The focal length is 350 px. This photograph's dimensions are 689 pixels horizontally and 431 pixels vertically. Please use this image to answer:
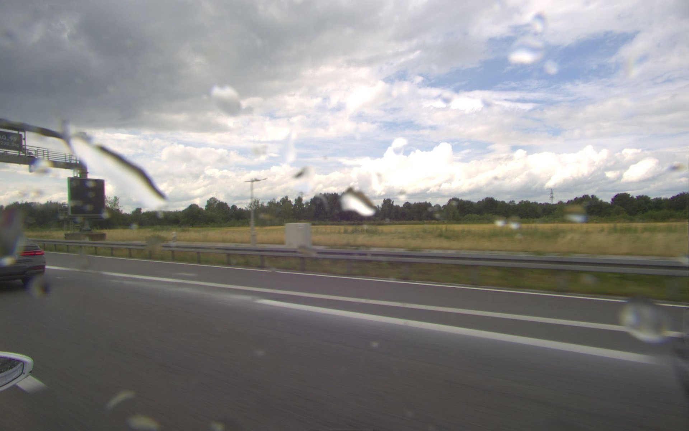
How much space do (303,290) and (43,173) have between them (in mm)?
30155

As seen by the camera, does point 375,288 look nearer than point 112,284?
Yes

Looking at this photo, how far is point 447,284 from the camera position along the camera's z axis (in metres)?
9.60

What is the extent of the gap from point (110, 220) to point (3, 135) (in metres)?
9.08

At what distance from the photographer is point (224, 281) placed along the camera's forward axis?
32.8 ft

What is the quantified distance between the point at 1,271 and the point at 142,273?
167 inches

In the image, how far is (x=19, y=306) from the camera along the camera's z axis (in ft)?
24.6

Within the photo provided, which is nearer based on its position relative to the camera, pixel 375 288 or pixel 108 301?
pixel 108 301

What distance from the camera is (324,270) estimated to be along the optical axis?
41.9 ft

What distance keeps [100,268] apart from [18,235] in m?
5.76

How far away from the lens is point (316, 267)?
14.6 meters

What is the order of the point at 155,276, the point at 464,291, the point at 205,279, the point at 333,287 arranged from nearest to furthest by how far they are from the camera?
the point at 464,291 < the point at 333,287 < the point at 205,279 < the point at 155,276

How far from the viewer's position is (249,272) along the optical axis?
12.3 m

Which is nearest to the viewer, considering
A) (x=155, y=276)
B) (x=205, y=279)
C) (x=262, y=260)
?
(x=205, y=279)

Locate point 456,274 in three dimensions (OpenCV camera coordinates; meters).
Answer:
(3.71, 1.66, 11.73)

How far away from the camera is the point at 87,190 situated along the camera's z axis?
29658 millimetres

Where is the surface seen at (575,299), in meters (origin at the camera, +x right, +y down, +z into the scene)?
(4.84, 1.56, 7.40)

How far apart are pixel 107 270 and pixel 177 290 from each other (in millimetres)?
6332

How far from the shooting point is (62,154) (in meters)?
29.1

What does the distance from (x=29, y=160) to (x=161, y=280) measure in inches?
1023

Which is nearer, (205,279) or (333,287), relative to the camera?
(333,287)

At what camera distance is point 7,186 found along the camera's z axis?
26293mm

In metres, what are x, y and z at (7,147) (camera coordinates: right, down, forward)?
(-24.98, -5.34, 26.08)
